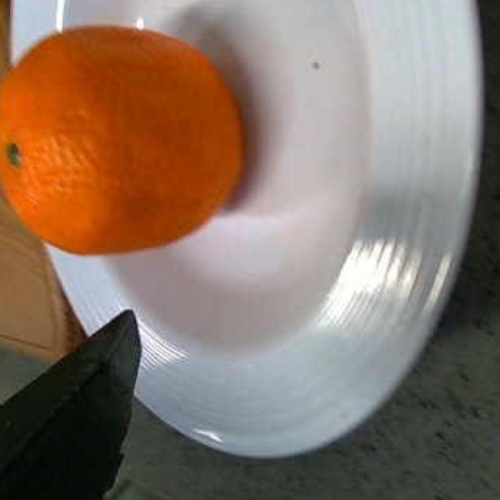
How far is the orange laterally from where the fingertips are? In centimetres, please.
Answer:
6.1cm left.
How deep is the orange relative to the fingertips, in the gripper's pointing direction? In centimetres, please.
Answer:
Approximately 6.5cm.
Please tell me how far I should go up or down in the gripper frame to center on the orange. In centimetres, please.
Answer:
0.6cm up.
